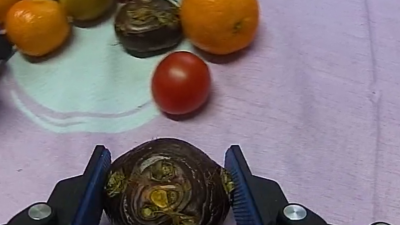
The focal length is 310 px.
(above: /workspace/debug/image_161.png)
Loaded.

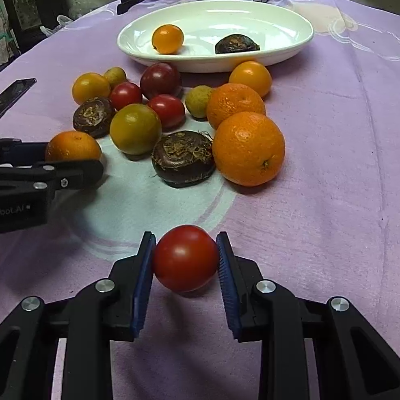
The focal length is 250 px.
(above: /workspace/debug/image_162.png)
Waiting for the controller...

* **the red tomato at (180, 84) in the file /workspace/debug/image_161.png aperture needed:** 1.2 inches
